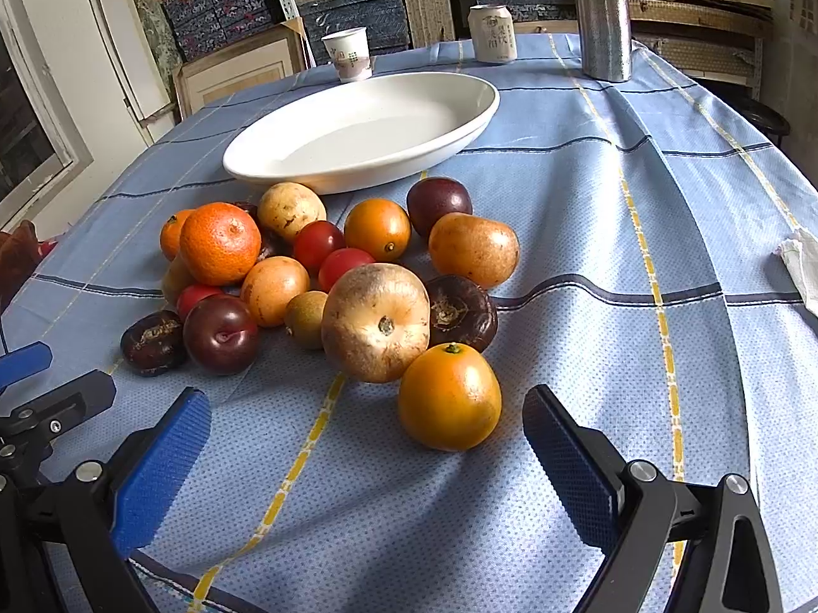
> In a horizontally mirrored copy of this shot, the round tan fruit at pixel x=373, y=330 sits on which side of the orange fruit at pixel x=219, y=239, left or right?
left
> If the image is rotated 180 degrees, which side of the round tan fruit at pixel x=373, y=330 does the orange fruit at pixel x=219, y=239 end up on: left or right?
right
